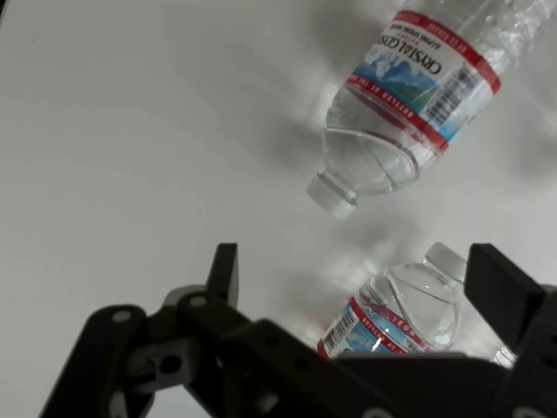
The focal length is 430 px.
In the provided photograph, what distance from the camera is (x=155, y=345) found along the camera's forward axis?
10.9 centimetres

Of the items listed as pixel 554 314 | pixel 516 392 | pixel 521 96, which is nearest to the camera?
pixel 516 392

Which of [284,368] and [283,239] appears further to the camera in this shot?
[283,239]

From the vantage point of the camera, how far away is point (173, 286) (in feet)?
0.910

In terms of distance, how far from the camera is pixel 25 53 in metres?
0.226

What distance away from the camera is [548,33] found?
9.81 inches

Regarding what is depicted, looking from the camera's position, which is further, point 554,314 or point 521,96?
point 521,96

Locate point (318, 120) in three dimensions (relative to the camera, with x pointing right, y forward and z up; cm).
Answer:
(2.3, 25.2, 5.2)

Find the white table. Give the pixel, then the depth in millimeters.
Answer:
(104, 173), 250 millimeters

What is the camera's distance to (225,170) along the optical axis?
0.840 feet

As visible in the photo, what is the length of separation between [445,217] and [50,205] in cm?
24.7

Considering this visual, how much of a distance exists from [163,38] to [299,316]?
193mm

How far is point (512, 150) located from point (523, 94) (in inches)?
1.35

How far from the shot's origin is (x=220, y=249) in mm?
149

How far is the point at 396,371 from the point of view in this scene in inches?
3.61

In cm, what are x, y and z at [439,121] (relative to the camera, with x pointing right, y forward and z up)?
(7.3, 19.4, 4.0)

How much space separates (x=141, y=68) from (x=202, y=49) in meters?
0.035

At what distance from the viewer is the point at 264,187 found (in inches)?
10.31
